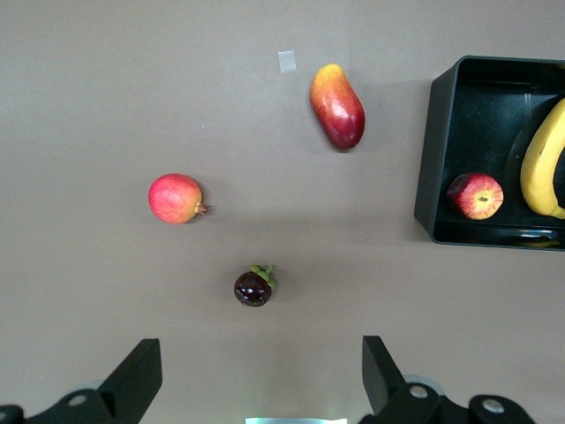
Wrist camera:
1. Checking: how far is the small red apple at column 475, row 195 from the pomegranate at column 177, row 198? A rough figure will do. Say it as you would aloud.
Four hundred thirty millimetres
2. From the camera, how far is the oblong red-yellow mango? A rough figure will do. Say it as you would aloud.
Four hundred seventy-four millimetres
3. Quick check: width of the pomegranate? A rough figure will do. Say it as you would aloud.
Seventy-eight millimetres
4. How wide does the oblong red-yellow mango measure? A rough figure will do. Say it as you would aloud.
Sixty-one millimetres
5. From the dark purple fruit at column 253, row 286, how far is the black box at column 434, row 142? A rough figure will do. Say it as you would aloud.
Three hundred forty-four millimetres
6. Can you estimate how far the yellow banana at column 543, row 159 is from the oblong red-yellow mango at column 337, row 106? A rough figure will do. Say it as you would aloud.
Three hundred seventeen millimetres
